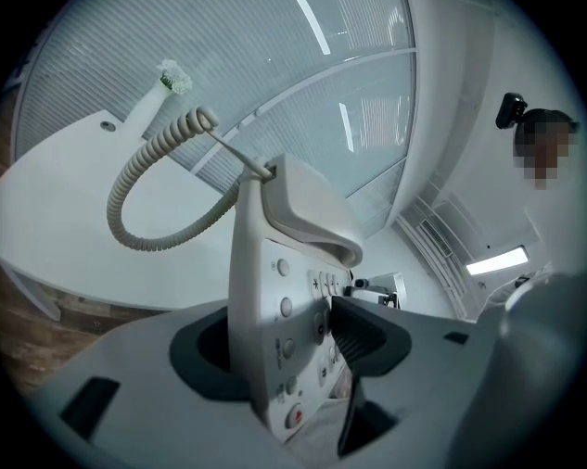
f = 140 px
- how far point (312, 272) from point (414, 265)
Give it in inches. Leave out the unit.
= 150
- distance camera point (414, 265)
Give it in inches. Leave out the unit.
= 103
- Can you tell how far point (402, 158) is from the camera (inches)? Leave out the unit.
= 46
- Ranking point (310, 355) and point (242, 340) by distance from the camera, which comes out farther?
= point (310, 355)
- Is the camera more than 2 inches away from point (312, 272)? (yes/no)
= yes
